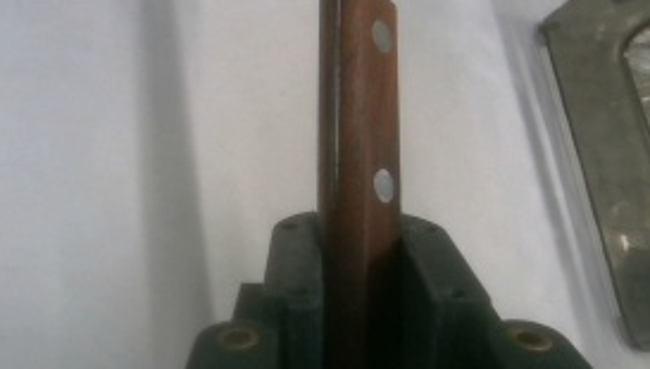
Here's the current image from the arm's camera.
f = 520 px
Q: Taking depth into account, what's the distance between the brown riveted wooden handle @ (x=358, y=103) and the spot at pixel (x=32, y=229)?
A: 8.2 cm.
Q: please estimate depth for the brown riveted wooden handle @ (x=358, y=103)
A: 8.4 cm.
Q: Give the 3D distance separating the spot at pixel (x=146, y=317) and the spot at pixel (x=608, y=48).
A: 19.8 cm.
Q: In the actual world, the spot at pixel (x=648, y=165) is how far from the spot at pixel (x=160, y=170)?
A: 17.2 cm.
